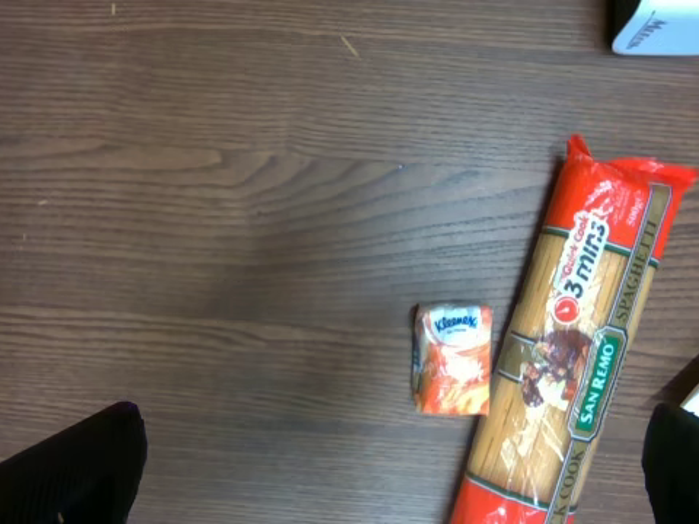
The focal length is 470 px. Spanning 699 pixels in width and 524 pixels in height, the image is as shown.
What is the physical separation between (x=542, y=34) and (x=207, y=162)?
10.37 inches

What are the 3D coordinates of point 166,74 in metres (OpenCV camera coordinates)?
(-0.133, -0.137, 0.356)

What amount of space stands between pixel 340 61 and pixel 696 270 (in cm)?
30.8

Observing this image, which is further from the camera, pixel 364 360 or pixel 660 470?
pixel 364 360

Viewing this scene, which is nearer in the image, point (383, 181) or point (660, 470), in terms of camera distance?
point (660, 470)

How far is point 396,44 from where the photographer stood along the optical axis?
1.128 feet

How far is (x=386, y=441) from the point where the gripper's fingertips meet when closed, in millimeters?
275

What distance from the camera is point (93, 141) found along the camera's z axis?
1.183 ft

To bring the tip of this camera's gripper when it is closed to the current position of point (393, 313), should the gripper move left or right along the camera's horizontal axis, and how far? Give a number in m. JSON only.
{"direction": "right", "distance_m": 0.027}

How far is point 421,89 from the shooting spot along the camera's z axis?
0.343 meters

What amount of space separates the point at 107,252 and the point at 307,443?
205 mm

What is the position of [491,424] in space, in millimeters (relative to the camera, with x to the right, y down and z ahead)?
(100, 114, 322)

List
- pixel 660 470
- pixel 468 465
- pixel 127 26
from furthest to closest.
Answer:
pixel 127 26 > pixel 468 465 > pixel 660 470

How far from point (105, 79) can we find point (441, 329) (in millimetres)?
303

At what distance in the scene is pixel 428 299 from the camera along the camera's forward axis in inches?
13.63

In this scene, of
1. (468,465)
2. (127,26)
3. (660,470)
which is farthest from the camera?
(127,26)

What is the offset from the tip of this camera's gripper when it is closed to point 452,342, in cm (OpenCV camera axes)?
(6.3, 2.1, 22.1)

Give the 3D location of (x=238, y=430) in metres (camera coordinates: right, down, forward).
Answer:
(-0.082, 0.125, 0.358)

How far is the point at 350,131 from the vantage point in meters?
0.347

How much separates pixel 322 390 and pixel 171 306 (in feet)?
0.420

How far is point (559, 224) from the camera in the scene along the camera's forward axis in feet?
1.018

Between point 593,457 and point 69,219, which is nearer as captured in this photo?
point 593,457

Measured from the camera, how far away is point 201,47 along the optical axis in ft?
1.160

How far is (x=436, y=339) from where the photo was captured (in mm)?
318

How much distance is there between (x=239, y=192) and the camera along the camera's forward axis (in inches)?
13.93

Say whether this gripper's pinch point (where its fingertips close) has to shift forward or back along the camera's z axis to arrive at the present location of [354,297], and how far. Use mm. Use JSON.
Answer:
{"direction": "forward", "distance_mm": 255}

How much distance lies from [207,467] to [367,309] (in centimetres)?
16.9
